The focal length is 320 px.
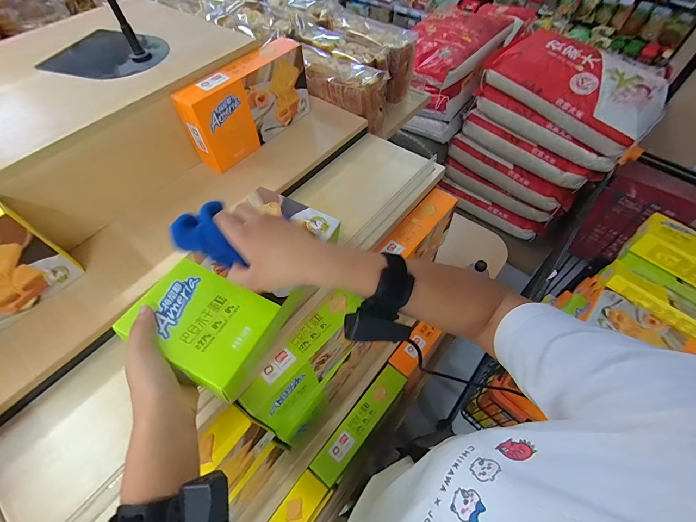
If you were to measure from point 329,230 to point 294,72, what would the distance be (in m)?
0.403

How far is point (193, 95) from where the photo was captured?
527 millimetres

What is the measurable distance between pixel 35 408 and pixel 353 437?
0.519 m

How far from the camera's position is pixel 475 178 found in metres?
1.814

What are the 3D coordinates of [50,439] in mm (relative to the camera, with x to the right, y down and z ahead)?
(-363, 217, 393)

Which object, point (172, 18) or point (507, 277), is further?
point (507, 277)

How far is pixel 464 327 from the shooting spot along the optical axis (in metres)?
0.348

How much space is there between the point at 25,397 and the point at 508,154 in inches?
71.85

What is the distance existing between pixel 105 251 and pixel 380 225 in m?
0.462

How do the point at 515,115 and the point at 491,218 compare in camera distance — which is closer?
the point at 515,115

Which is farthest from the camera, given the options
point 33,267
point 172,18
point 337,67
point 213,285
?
point 337,67

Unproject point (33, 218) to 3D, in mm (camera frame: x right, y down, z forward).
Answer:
(-448, -61, 459)

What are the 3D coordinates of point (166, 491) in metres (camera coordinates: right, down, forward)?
(-0.148, 0.188, 0.263)

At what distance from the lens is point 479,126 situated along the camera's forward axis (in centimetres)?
158.7

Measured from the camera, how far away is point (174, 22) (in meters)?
0.627

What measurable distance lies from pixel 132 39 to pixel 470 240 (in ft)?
3.710

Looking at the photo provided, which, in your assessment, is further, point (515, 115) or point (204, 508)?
point (515, 115)

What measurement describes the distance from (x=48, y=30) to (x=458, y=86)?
1.446m

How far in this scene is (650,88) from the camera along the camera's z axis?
47.04 inches

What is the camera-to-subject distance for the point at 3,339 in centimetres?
44.6

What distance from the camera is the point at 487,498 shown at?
0.213 meters

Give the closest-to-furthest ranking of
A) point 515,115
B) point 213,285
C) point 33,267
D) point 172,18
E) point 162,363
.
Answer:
point 162,363 < point 213,285 < point 33,267 < point 172,18 < point 515,115

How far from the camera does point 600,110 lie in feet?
3.913
